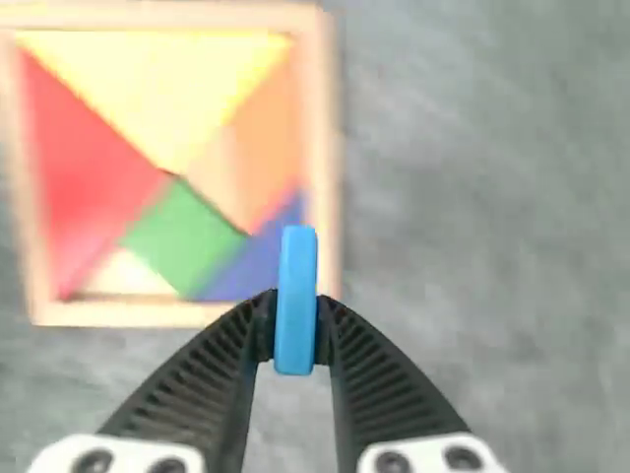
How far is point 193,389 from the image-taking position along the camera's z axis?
0.090 m

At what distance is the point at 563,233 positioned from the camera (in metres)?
0.189

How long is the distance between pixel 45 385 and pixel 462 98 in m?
0.215

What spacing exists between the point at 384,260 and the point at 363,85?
7.2 centimetres

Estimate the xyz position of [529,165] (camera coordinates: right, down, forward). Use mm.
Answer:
(90, -27, 184)

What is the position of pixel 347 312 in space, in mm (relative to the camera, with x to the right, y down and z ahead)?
(10, 22, 118)

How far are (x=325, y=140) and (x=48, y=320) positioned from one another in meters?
0.137

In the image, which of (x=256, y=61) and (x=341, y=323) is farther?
(x=256, y=61)

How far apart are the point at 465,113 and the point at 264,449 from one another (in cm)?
17.0

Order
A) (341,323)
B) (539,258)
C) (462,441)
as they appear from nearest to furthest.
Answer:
(462,441), (341,323), (539,258)

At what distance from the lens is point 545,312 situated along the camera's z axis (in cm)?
19.5

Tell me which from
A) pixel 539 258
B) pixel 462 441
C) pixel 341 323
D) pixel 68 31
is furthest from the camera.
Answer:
pixel 539 258

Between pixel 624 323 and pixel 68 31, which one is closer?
pixel 68 31

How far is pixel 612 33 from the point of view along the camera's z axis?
17.5 cm

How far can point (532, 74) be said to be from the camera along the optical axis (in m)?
0.178

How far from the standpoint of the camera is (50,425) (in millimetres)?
201

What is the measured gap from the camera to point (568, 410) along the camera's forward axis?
7.97 inches

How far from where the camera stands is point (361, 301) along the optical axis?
19.3 centimetres

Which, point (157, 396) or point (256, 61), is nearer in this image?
point (157, 396)

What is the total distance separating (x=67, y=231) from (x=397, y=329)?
0.469ft

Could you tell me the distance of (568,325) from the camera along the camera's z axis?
19.6 centimetres

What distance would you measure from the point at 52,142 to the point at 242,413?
0.448ft

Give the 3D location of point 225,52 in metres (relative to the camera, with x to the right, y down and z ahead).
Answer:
(-0.032, -0.068, 0.170)
